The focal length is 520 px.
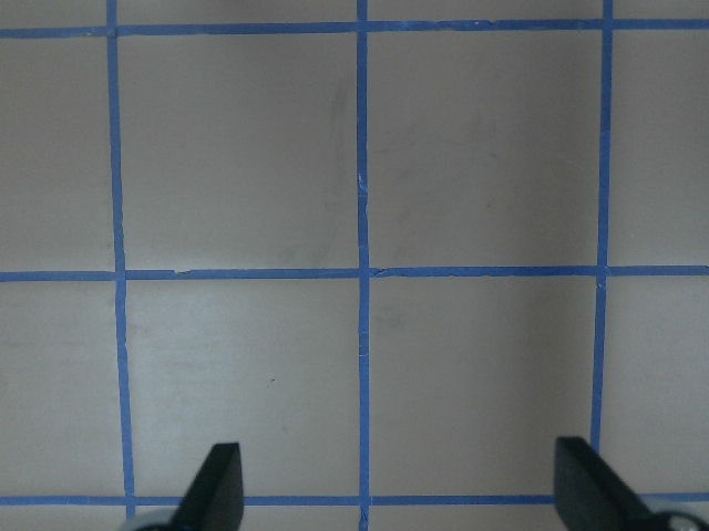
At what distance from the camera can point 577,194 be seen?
1.683 ft

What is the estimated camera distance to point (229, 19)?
1.645 feet

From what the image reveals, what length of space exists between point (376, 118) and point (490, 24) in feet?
0.467

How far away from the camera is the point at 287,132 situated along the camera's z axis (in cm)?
51.0

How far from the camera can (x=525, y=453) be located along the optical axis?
535 millimetres

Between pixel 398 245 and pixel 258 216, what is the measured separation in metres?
0.143

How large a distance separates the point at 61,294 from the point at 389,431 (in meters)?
0.364

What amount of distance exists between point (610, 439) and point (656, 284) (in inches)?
6.56

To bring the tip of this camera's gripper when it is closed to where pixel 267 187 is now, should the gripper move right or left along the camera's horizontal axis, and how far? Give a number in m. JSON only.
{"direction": "left", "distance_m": 0.101}

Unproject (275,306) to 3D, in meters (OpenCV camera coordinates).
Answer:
(-0.083, 0.042, 0.525)

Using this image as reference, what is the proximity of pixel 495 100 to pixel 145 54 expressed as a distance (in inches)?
13.64

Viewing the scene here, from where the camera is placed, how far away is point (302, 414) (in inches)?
21.01

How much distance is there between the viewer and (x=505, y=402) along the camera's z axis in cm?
53.1

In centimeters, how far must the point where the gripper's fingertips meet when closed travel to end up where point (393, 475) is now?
41.2

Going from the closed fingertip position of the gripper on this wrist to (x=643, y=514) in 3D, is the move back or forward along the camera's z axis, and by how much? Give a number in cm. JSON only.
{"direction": "back", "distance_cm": 5.0}

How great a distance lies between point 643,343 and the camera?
1.721ft

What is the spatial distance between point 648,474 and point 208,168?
552 millimetres

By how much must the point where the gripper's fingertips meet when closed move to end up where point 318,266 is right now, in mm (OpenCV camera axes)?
(-51, -57, 361)

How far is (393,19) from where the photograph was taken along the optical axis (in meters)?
0.500

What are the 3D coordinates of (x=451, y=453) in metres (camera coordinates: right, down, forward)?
(0.098, 0.195, 0.535)

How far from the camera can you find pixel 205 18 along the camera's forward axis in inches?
19.75

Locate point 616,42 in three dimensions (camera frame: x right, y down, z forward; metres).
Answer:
(0.253, -0.218, 0.500)
